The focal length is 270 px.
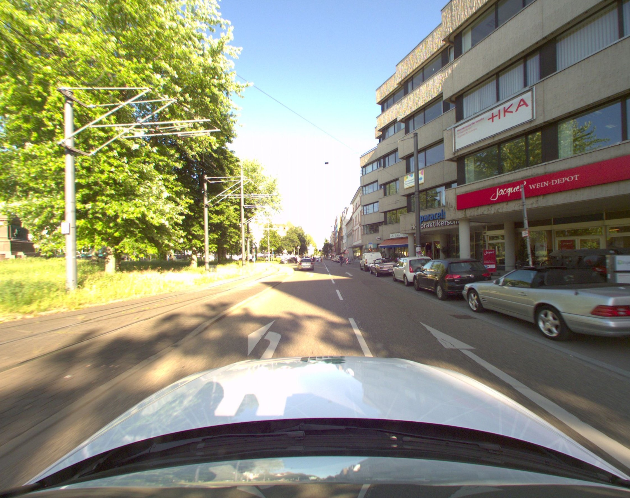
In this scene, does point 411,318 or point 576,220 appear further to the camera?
point 576,220

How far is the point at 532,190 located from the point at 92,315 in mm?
17879

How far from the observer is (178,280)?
13.8m

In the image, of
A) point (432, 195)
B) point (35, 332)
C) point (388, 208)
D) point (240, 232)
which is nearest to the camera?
point (35, 332)

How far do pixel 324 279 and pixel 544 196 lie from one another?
12362 millimetres

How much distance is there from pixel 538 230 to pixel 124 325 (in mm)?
27271

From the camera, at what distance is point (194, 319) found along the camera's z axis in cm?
647

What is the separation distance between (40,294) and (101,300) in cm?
147

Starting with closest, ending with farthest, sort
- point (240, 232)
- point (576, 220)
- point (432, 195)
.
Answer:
point (576, 220) → point (432, 195) → point (240, 232)

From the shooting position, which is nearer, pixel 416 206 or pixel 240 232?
pixel 416 206

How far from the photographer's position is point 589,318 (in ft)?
14.2

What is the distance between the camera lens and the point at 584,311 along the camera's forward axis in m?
4.42

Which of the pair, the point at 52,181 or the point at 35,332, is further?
the point at 52,181

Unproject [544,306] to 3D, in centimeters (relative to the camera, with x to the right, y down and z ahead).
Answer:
(438, 109, 510)

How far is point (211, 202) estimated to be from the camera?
23.3 meters

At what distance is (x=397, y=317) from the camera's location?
6959 millimetres

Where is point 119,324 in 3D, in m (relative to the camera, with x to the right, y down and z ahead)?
(-4.35, 1.68, 6.09)

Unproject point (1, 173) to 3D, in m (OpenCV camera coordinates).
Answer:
(-14.02, -3.30, 12.38)

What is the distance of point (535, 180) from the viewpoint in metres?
12.9

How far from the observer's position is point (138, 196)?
41.4 feet

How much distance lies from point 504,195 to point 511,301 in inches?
419

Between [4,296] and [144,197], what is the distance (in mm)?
6616

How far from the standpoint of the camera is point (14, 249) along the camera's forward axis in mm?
33616
